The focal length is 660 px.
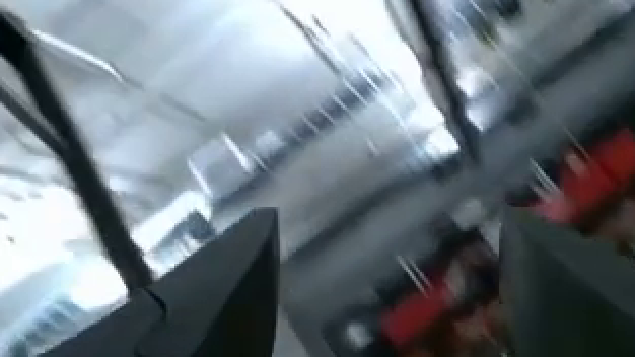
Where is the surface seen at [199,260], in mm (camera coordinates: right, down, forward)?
(-15, 10, 84)

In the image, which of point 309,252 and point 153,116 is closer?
point 153,116

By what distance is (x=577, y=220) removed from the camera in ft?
7.544

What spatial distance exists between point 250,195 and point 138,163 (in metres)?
1.143

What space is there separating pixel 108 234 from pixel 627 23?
17.801 feet

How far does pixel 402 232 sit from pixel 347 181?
0.648m

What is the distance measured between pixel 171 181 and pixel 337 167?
4.974 feet

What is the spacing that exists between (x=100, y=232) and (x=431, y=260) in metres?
4.427

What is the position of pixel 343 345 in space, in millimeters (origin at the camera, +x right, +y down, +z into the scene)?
(227, 1421, 5761)

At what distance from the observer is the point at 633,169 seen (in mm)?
2270

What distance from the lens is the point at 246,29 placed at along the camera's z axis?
370.5 centimetres

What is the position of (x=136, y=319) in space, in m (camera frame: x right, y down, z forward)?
(-0.018, 0.014, 0.069)

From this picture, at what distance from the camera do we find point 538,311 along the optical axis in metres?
0.091

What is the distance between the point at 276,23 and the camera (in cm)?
382.6

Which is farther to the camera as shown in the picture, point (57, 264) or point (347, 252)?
point (347, 252)

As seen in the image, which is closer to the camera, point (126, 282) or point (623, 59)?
point (126, 282)

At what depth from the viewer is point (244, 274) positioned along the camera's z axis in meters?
0.080

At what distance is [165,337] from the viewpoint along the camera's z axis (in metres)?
0.065

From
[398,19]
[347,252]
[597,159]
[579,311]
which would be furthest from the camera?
[347,252]

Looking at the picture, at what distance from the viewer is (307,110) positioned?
15.642ft

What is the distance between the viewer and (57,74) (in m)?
3.164

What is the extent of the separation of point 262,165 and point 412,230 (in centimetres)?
165.2

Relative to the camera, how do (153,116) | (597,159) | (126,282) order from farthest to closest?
(153,116) > (597,159) > (126,282)
